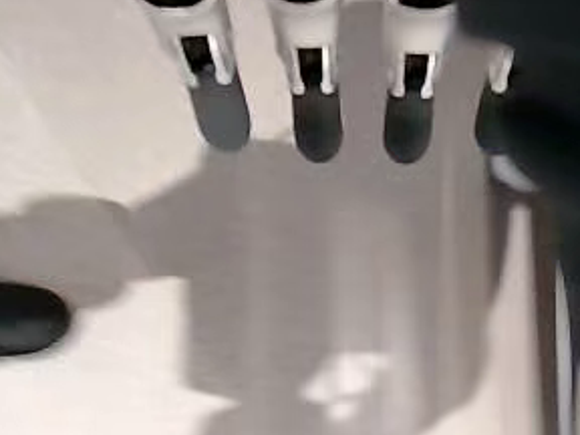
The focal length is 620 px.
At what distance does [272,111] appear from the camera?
68.4cm

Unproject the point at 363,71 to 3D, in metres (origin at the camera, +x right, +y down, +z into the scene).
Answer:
(0.083, -0.154, 0.721)

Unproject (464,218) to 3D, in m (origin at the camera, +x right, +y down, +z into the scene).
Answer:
(0.207, 0.000, 0.730)

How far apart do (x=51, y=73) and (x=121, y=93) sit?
5.9 cm

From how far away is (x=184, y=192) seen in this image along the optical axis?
64.1 centimetres

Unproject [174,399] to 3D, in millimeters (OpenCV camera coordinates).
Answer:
(-115, 177, 594)

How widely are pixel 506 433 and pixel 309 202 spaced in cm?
36.5

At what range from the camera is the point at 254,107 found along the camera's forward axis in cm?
67.8

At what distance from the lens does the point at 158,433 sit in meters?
0.583

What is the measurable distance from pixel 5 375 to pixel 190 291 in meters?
0.178

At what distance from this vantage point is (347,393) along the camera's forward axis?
25.40 inches

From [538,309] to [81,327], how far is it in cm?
52.4

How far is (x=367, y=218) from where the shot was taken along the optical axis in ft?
2.273

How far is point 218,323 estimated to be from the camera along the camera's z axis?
62.3 centimetres

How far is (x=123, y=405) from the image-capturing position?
0.580 m

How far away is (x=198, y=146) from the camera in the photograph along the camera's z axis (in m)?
0.654

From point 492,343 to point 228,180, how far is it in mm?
359

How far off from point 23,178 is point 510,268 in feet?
1.734
